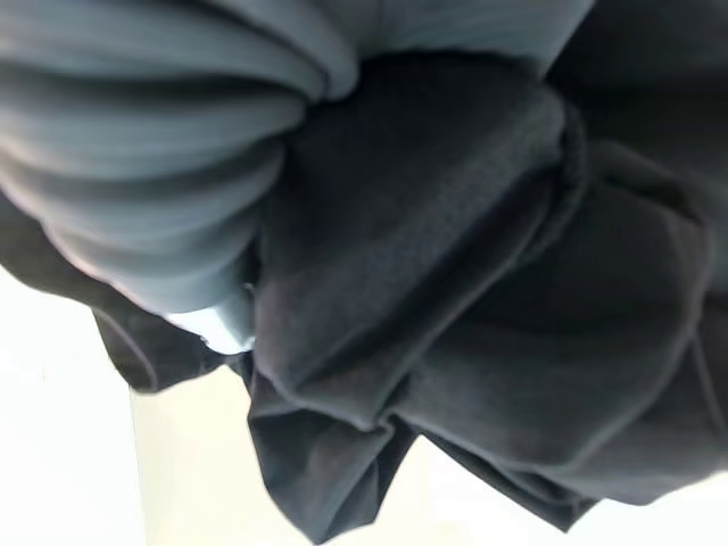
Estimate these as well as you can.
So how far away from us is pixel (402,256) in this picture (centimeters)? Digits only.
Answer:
6.5
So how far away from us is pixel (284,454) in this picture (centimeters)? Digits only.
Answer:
9.8
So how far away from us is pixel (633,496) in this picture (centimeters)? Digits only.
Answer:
8.9
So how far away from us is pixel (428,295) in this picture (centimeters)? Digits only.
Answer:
7.1
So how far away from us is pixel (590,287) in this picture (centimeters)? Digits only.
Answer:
7.3
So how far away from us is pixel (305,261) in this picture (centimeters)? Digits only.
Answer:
6.6
